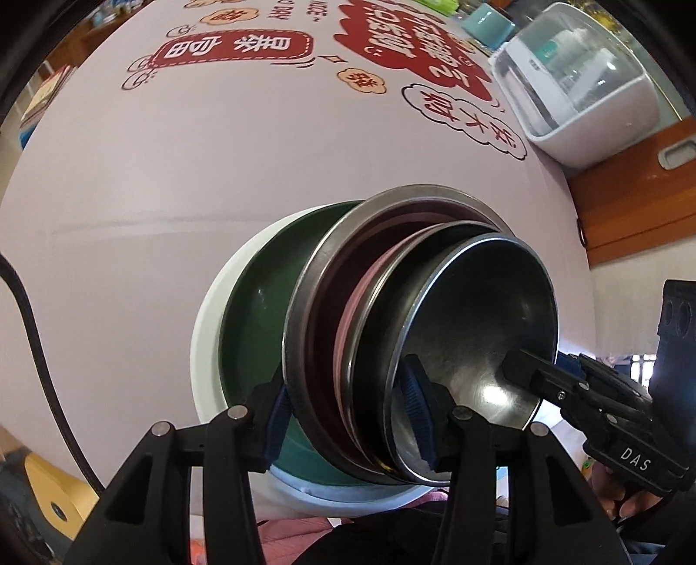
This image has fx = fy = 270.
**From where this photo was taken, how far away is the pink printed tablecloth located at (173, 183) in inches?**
6.4 inches

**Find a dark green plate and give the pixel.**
(252, 321)

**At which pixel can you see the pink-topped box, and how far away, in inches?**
I don't see the pink-topped box anywhere in the frame.

